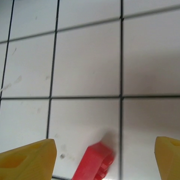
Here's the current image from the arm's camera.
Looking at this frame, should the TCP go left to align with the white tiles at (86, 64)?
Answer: yes
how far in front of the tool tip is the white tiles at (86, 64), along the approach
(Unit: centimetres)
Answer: roughly 12.1 centimetres
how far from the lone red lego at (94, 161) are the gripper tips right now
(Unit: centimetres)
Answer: roughly 5.7 centimetres
